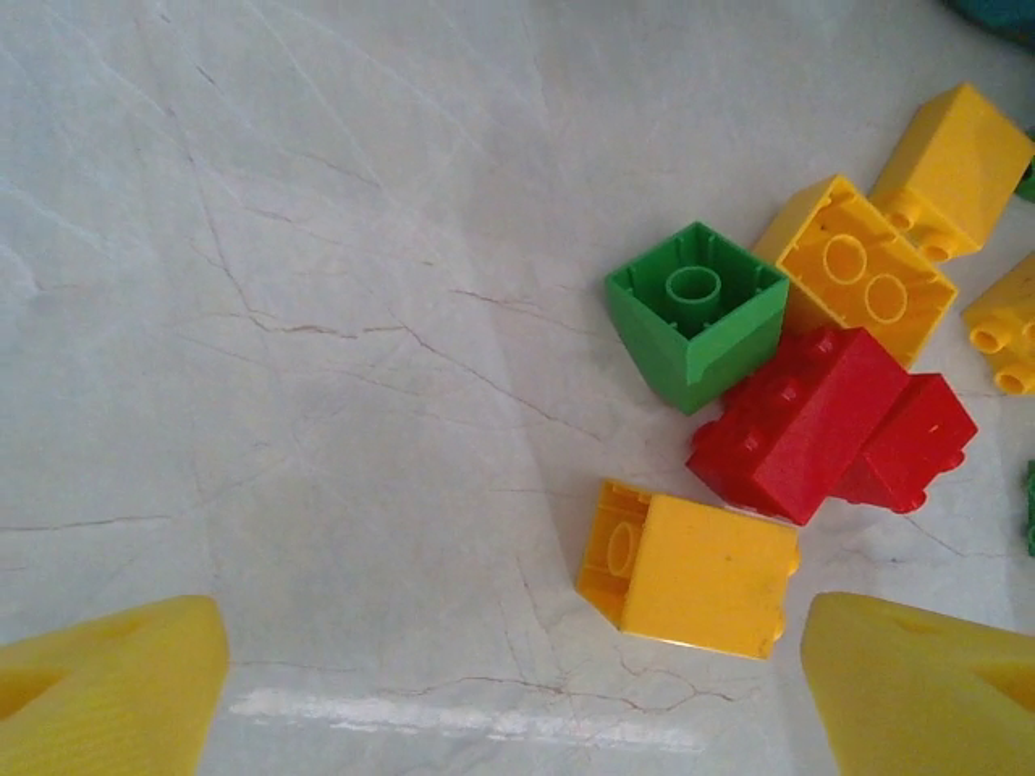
Q1. If this image were displayed normally, would the yellow brick at (x=954, y=170) show up on the left or right half? Format: JSON
A1. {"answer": "right"}

Q2. Which side edge, right or left, could the yellow brick at (x=954, y=170) reach with the shorter sideways trip? Format: JSON
A2. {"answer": "right"}

